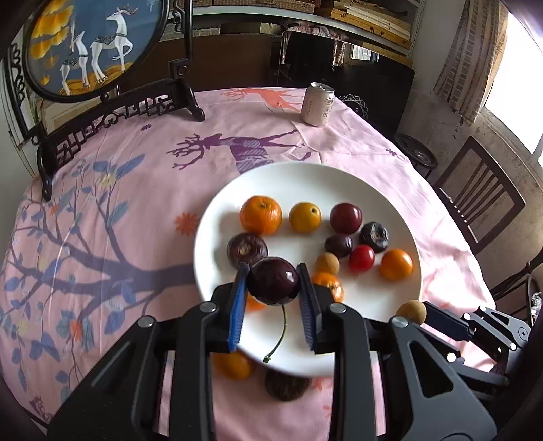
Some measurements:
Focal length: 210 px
closer: the point at 433,177 or the point at 216,237: The point at 216,237
the point at 335,152 depth from viewpoint: 346 millimeters
camera-to-point at 253,285 distance: 107 millimeters
distance between the point at 193,187 and the point at 162,270: 118 millimeters
the point at 193,187 vs the point at 162,270 farther: The point at 193,187
the point at 418,79 distance to camera: 972 millimeters
